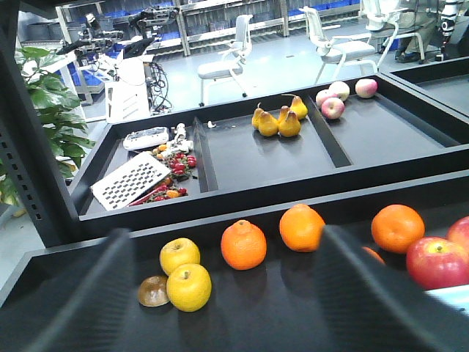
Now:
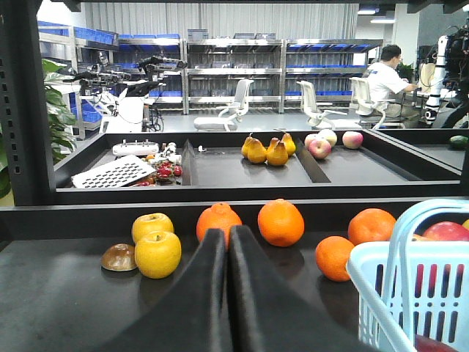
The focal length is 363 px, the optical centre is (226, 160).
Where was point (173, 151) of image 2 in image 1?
[183, 135]
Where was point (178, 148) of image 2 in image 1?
[188, 127]
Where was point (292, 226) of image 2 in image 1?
[313, 234]
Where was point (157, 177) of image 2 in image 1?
[173, 175]
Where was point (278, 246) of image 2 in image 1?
[303, 252]
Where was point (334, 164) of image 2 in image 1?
[349, 125]
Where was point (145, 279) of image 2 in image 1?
[182, 314]
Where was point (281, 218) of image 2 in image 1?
[303, 229]
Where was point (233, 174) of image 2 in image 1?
[247, 155]
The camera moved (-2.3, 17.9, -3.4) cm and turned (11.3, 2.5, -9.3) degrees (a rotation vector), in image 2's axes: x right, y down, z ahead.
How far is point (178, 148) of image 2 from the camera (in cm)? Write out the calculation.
Match in image 1: (188, 127)
Lens distortion: small
Corrected for the turn = (188, 127) rotated by (-11.3, -2.5, 9.3) degrees = (172, 191)
Disparity in y = 191 - 148 = 43 px
Pixels from centre = 191 - 160 = 31 px
Depth = (focal length × move down - pixels from centre × move ahead) / disparity = (363 × 17.9 - 31 × (-3.4)) / 43 = (6497.7 - (-105.4)) / 43 = 6603.1 / 43 = 153.6 cm
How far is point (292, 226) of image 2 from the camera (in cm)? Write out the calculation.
Match in image 1: (313, 234)
Lens distortion: small
Corrected for the turn = (313, 234) rotated by (-11.3, -2.5, 9.3) degrees = (282, 324)
Disparity in y = 324 - 226 = 98 px
Pixels from centre = 324 - 160 = 164 px
Depth = (focal length × move down - pixels from centre × move ahead) / disparity = (363 × 17.9 - 164 × (-3.4)) / 98 = (6497.7 - (-557.6)) / 98 = 7055.3 / 98 = 72.0 cm
